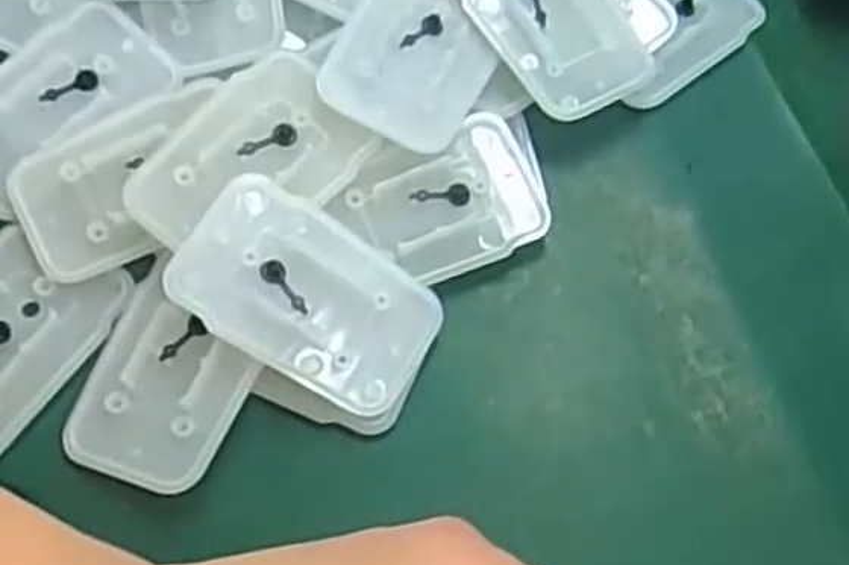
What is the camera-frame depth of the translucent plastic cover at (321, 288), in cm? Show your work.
Edges: (197, 222), (414, 378)
Physical size across the line of sight ≈ 7.4 cm
Size in pixels = sqrt((414 - 197)^2 + (378 - 222)^2) = 267 px
Focal length ≈ 1040 px
Distance from the camera = focal length * physical size / size in pixels = 1040 * 7.4 / 267 = 28.8 cm
